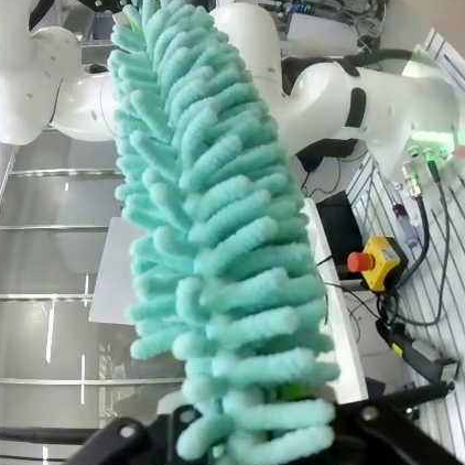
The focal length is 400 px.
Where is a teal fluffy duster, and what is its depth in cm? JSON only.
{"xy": [230, 292], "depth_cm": 10.4}
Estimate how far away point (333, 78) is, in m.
0.393
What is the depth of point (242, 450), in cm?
8.9
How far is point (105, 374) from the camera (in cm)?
238.5
